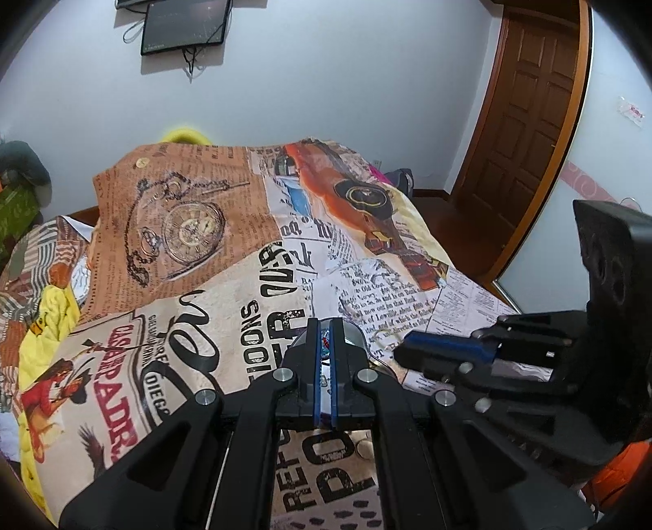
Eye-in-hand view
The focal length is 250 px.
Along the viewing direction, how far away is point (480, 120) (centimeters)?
150.3 cm
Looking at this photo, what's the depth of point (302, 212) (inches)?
20.3 in
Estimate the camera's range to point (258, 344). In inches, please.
8.7 in
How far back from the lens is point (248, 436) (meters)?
0.051 m
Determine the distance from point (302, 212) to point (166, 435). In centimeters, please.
49.4 cm
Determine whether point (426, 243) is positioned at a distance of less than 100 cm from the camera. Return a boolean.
true
